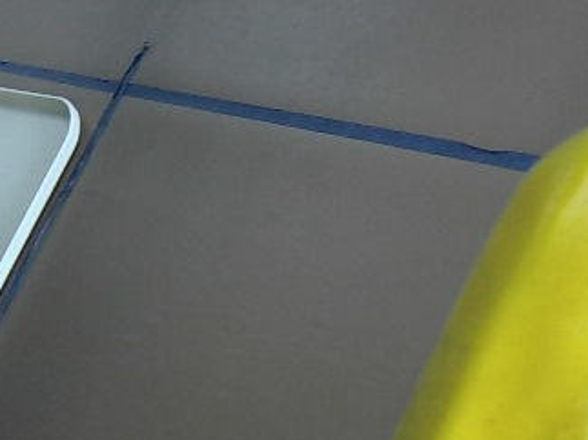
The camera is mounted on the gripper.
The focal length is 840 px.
Prompt: Let me know the depth of point (x=445, y=215). (in inches) Leave out the unit.
Response: 17.1

Prompt: How far off is point (x=17, y=80) from whoever took this picture (inches)? Leave out the unit.
Response: 28.0

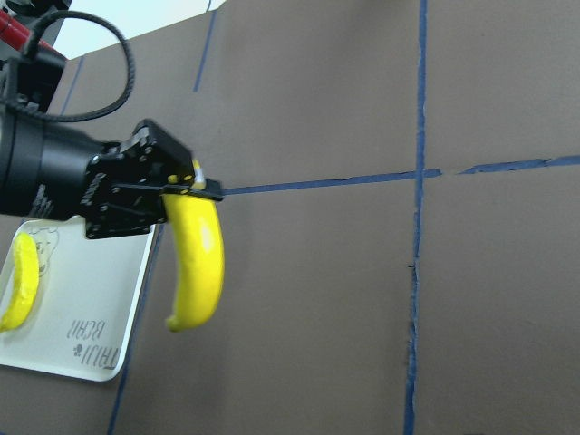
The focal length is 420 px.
Prompt: Let me know the depth of point (x=470, y=269). (in inches) Leave out the unit.
Response: 16.9

Prompt: How far off is point (x=560, y=155) from whoever took this picture (inches)? Leave out the unit.
Response: 16.8

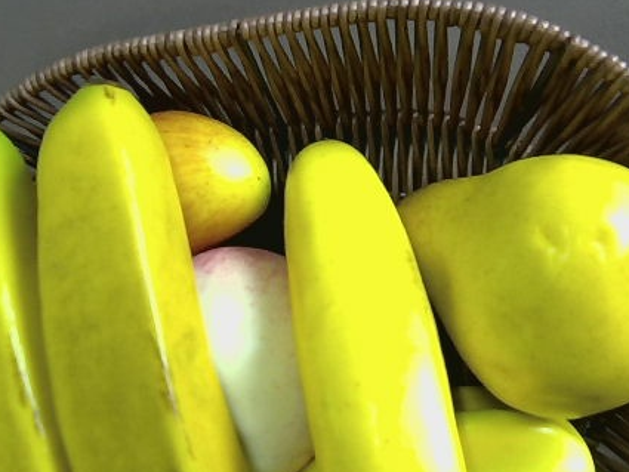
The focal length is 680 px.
Prompt: Let me know the depth of point (x=352, y=219). (in inches) Leave out the unit.
Response: 7.4

Prompt: How far off is point (x=169, y=123) from whoever took this picture (inches)? Leave out the unit.
Response: 9.2

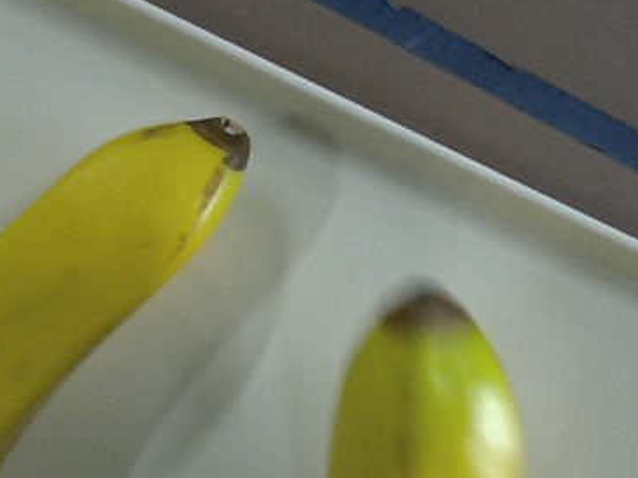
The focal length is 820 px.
Prompt: Let me know the depth of point (x=386, y=207). (in inches) Leave out the unit.
Response: 8.0

Prompt: How far off is point (x=35, y=386) from whoever took this picture (inches)? Leave out the unit.
Response: 6.6

